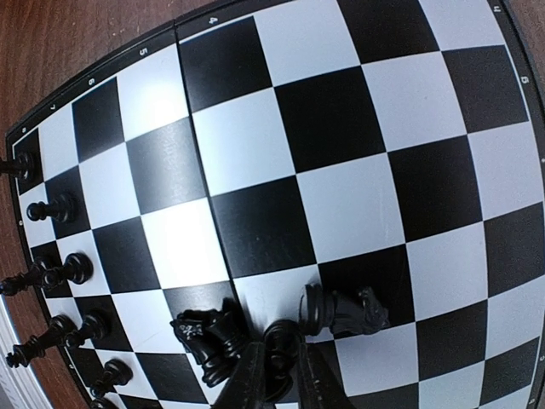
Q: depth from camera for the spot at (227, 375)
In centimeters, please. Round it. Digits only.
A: 10
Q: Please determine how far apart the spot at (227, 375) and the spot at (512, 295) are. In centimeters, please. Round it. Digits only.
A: 12
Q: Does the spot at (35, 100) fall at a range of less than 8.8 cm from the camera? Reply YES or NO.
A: NO.
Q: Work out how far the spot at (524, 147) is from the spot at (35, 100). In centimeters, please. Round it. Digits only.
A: 26
